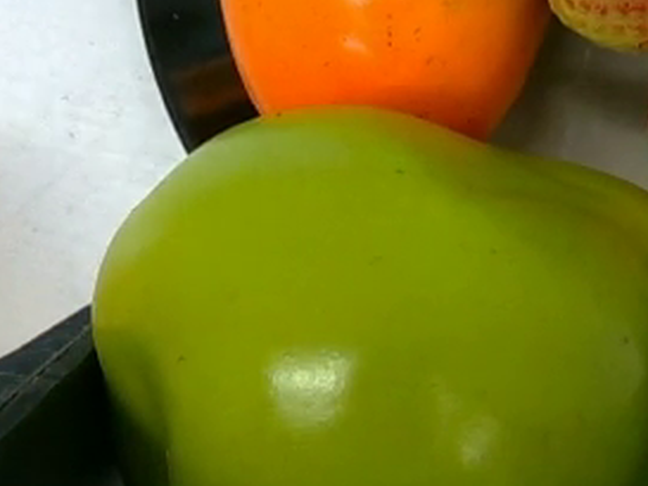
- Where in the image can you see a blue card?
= no blue card in this image
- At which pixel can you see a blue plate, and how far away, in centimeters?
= not in this picture
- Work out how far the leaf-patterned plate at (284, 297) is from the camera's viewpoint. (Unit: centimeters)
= leaf-patterned plate not visible
